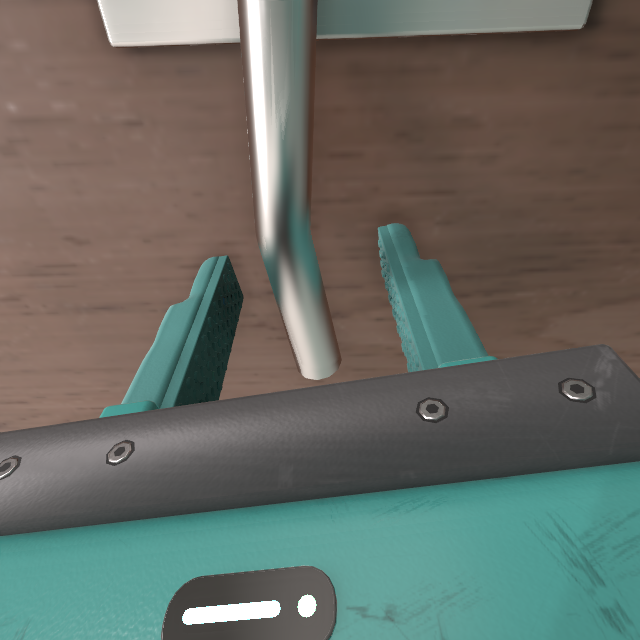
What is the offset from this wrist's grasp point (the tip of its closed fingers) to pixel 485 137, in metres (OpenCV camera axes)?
(0.066, -0.046, -0.005)

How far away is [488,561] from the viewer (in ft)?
0.138

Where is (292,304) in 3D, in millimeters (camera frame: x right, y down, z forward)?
(-8, -5, 116)

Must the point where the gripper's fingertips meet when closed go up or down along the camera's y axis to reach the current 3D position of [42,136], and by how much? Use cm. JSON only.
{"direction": "up", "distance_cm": 4.7}

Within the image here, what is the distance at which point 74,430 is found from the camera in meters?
0.071

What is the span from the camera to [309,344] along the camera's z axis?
5.01 inches

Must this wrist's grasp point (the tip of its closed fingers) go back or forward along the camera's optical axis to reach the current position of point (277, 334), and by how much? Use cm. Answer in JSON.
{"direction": "forward", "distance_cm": 5.5}

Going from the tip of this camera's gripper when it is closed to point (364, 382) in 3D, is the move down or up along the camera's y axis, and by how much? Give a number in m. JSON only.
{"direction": "down", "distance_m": 0.032}

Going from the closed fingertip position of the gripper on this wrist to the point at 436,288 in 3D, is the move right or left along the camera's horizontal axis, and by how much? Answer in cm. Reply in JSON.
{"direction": "right", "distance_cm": 3.6}

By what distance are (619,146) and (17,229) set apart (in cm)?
24.4

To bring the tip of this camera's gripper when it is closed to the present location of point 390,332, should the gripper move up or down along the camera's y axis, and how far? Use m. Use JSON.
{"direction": "down", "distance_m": 0.028}

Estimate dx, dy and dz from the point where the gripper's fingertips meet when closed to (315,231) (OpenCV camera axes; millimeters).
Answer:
(3, -17, 19)

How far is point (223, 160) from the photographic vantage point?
152mm

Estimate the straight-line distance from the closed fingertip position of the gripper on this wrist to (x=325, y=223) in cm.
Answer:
2.6

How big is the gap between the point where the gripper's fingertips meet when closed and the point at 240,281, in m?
0.047

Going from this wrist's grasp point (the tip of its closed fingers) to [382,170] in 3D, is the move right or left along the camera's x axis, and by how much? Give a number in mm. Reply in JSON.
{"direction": "right", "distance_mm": 29}

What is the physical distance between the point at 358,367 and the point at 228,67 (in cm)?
15.1

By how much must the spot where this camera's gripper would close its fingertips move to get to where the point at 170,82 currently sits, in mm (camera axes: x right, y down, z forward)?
(-46, -60, -15)

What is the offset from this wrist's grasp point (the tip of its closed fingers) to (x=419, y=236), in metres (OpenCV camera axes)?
(0.048, -0.015, 0.020)

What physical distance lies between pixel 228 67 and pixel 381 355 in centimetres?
14.7
